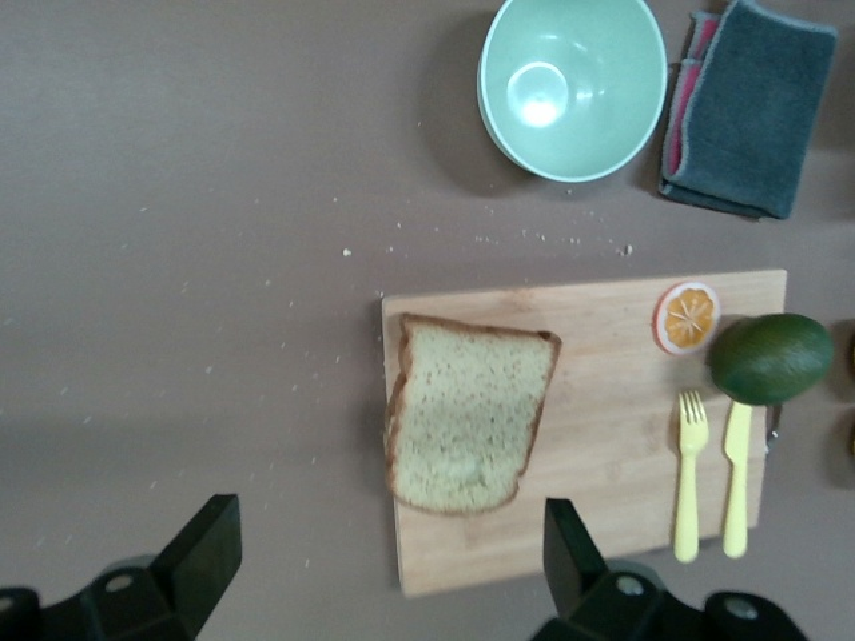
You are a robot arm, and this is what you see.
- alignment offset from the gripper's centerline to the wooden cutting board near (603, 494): 6.1 in to the right / 4.4 in down
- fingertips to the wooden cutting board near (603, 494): 12.4 in
